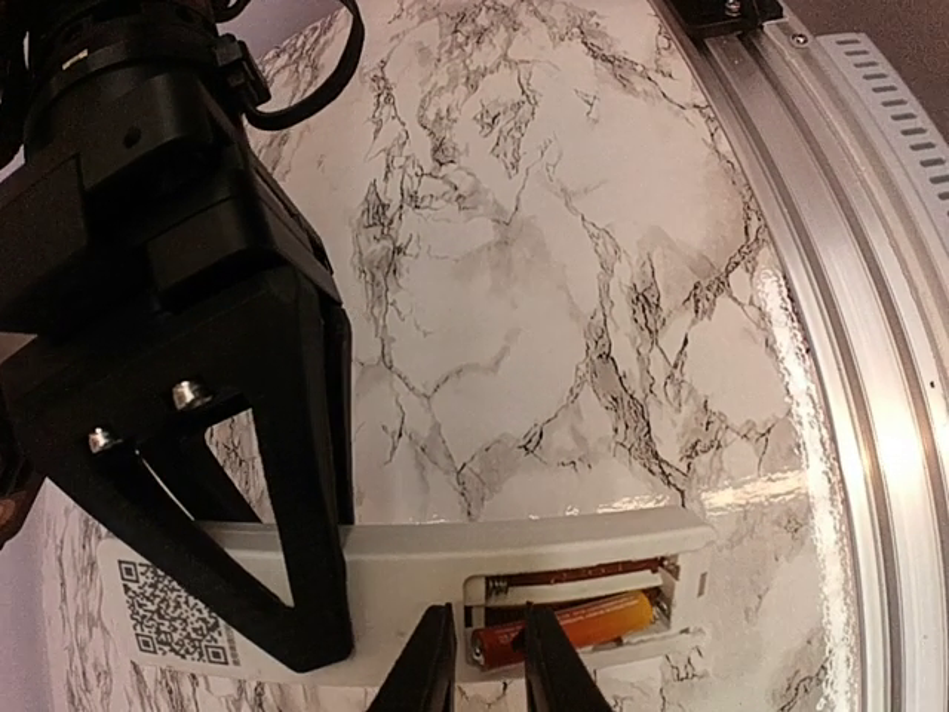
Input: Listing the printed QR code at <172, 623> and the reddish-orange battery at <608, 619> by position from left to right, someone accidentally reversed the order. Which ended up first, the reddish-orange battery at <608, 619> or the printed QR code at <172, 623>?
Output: The reddish-orange battery
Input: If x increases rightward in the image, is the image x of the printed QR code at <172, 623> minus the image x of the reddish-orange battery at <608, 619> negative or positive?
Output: Negative
